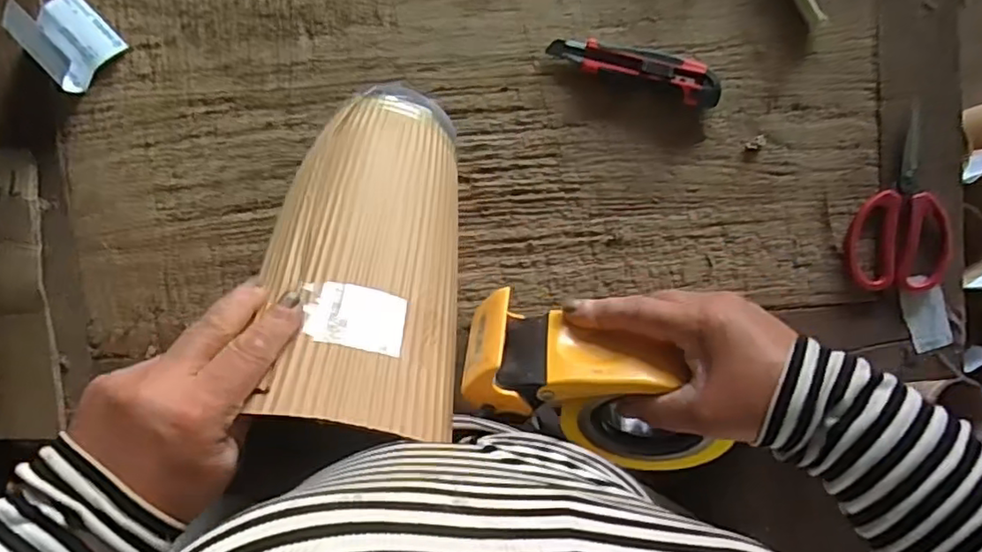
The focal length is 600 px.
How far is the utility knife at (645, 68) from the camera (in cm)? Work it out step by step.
Opposite edges: (552, 41), (720, 97)
Real size across the line of sight: about 17.4 cm
Size in pixels = sqrt((720 - 552)^2 + (97 - 41)^2) = 177 px
Distance from the camera = focal length * real size / size in pixels = 600 * 17.4 / 177 = 59.0 cm
